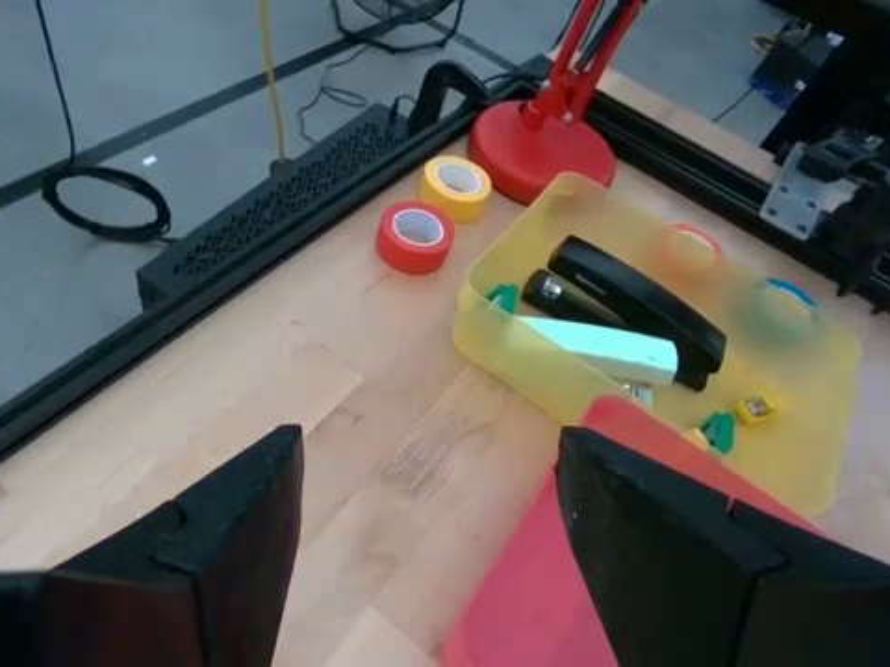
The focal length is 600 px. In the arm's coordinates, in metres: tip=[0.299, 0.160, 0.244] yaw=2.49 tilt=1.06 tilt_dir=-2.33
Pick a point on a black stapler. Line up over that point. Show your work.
Black stapler: pixel (651, 312)
Going straight down, the gripper lands: below the picture
Error right in the picture: about 0.233 m
Error up in the picture: about 0.242 m
Picture right, in the arm's axes = (cos(yaw), sin(yaw)) = (cos(2.49), sin(2.49)) = (-0.795, 0.606)
Picture up, in the arm's axes = (-sin(yaw), cos(yaw)) = (-0.606, -0.795)
Move = error right * picture right + error up * picture up = 0.233 * (-0.795, 0.606) + 0.242 * (-0.606, -0.795) = (-0.332, -0.051) m
Goal = tip + move = (0.299, 0.160) + (-0.332, -0.051) = (-0.033, 0.109) m
Length of the move = sqrt((-0.332)^2 + (-0.051)^2) = 0.336 m
Lined up before the move (within 0.02 m)? 0.336 >= 0.02, so no
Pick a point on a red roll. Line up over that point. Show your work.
Red roll: pixel (416, 232)
Going straight down, the gripper lands: below the picture
Error right in the picture: about 0.069 m
Error up in the picture: about 0.332 m
Picture right, in the arm's axes = (cos(yaw), sin(yaw)) = (cos(2.49), sin(2.49)) = (-0.795, 0.606)
Picture up, in the arm's axes = (-sin(yaw), cos(yaw)) = (-0.606, -0.795)
Move = error right * picture right + error up * picture up = 0.069 * (-0.795, 0.606) + 0.332 * (-0.606, -0.795) = (-0.256, -0.222) m
Goal = tip + move = (0.299, 0.160) + (-0.256, -0.222) = (0.043, -0.062) m
Length of the move = sqrt((-0.256)^2 + (-0.222)^2) = 0.339 m
Lined up before the move (within 0.02 m)? 0.339 >= 0.02, so no
